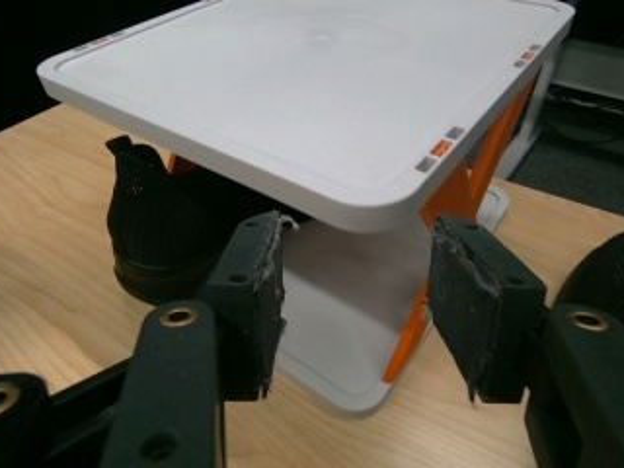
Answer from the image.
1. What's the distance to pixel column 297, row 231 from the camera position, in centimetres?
37.2 cm
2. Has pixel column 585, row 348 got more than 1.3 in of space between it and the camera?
yep
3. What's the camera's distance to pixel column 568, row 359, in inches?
2.4 in
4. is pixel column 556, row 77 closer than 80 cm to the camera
nope
